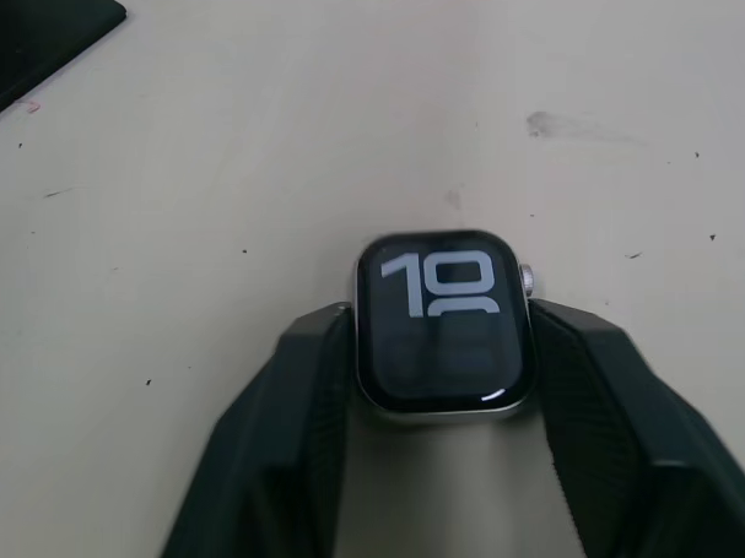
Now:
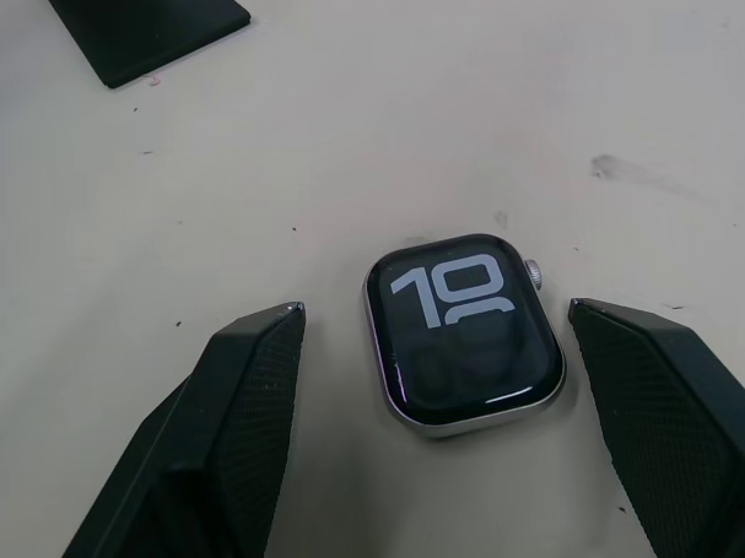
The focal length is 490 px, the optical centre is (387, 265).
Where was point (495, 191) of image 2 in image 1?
[440, 170]
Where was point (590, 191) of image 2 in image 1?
[532, 153]
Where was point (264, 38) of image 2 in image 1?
[149, 34]
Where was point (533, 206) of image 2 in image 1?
[480, 179]
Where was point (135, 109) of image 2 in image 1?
[19, 143]
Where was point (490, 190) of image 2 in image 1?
[435, 170]
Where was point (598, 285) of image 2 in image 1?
[558, 248]
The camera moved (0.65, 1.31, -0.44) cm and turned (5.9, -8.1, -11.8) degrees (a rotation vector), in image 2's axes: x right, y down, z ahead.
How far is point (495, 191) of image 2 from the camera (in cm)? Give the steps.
In image 1: (440, 170)
Lens distortion: small
Without the rotation = (440, 170) rotated by (-5.9, 8.1, 11.8) degrees = (524, 239)
Parallax in y = 239 - 191 = 48 px
Pixels from centre = 239 - 265 = -26 px
Depth = (focal length × move down - pixels from centre × move ahead) / parallax = (490 × 1.31 - (-26) × (-0.44)) / 48 = (641.9 - 11.44) / 48 = 630.46 / 48 = 13.1 cm
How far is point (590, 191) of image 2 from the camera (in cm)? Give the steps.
In image 1: (532, 153)
Lens distortion: small
Without the rotation = (532, 153) rotated by (-5.9, 8.1, 11.8) degrees = (624, 240)
Parallax in y = 240 - 191 = 49 px
Pixels from centre = 240 - 265 = -25 px
Depth = (focal length × move down - pixels from centre × move ahead) / parallax = (490 × 1.31 - (-25) × (-0.44)) / 49 = (641.9 - 11) / 49 = 630.9 / 49 = 12.9 cm
